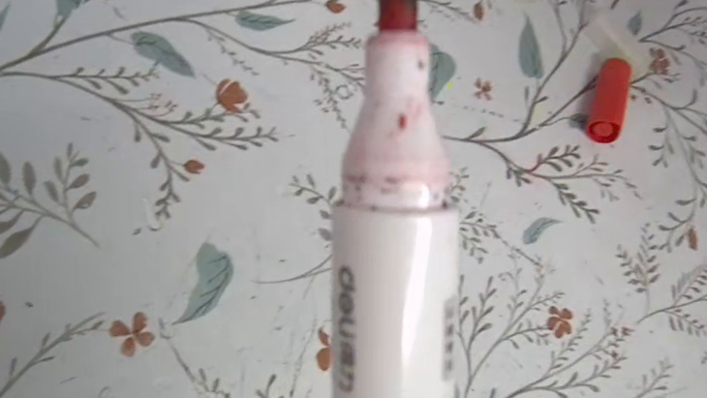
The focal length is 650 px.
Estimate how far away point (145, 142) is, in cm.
22.1
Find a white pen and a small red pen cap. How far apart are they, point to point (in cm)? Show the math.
White pen: pixel (396, 221), depth ≈ 7.3 cm
Small red pen cap: pixel (616, 76), depth ≈ 31.9 cm
Gap in the image plane ≈ 13.6 cm
Depth gap = 31.9 − 7.3 = 24.6 cm
Distance = √(gap in the image plane² + depth gap²) = √(13.6² + 24.6²) = 28.1 cm
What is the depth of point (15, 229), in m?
0.20
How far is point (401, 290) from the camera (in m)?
0.07
